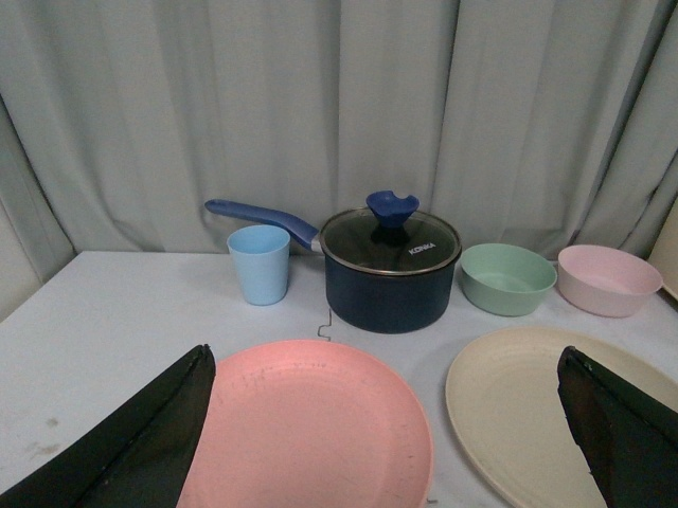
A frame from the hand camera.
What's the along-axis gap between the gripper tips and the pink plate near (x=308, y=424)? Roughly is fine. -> 18 cm
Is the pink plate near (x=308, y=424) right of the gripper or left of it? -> left
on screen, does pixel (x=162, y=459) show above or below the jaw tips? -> below
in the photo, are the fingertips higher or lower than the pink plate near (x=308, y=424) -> higher
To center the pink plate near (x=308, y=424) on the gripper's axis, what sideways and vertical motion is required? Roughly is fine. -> 4 cm left, 25 cm down
